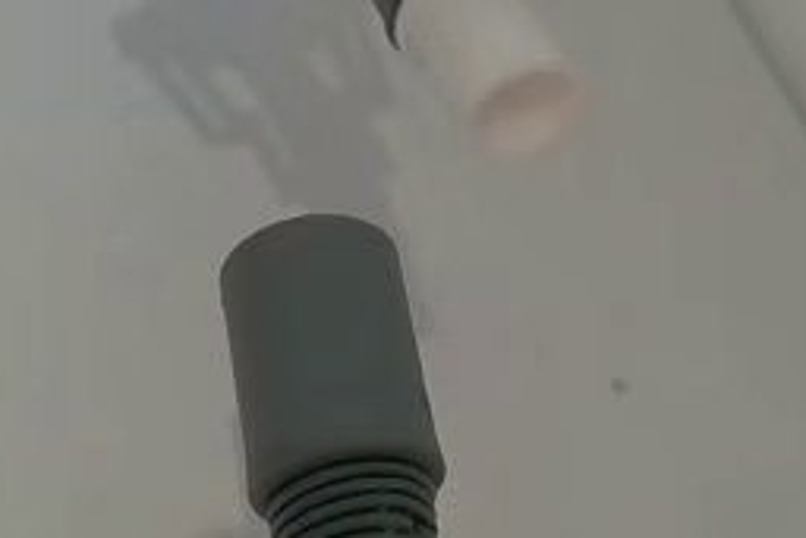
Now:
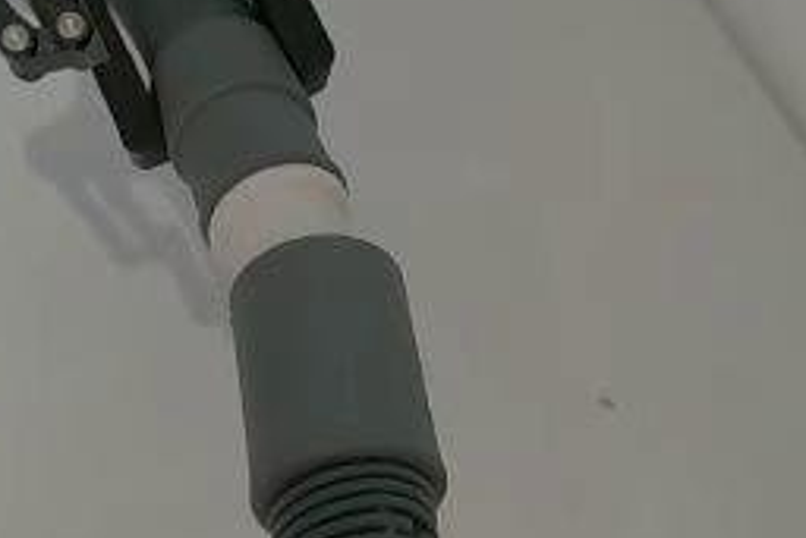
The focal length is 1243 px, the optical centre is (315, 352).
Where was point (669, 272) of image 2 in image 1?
[690, 251]
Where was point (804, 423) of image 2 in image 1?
out of view
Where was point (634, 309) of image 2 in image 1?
[654, 285]
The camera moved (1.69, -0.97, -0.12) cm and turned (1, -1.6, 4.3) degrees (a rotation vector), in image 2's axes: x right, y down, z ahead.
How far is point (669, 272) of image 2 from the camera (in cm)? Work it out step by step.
In image 1: (690, 251)
Lens distortion: small
Without the rotation = (690, 251) rotated by (-1, 1.6, -4.3) degrees = (720, 243)
Disparity in x = 720 - 669 = 51 px
Pixels from centre = 720 - 315 = 405 px
Depth = (focal length * move right - pixels from centre * move ahead) / disparity = (1243 * 1.69 - 405 * (-0.12)) / 51 = (2100.67 - (-48.6)) / 51 = 2149.27 / 51 = 42.1 cm
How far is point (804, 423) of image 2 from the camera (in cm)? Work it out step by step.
In image 1: out of view, so can't triangulate
Depth by eye ≈ 39.4 cm
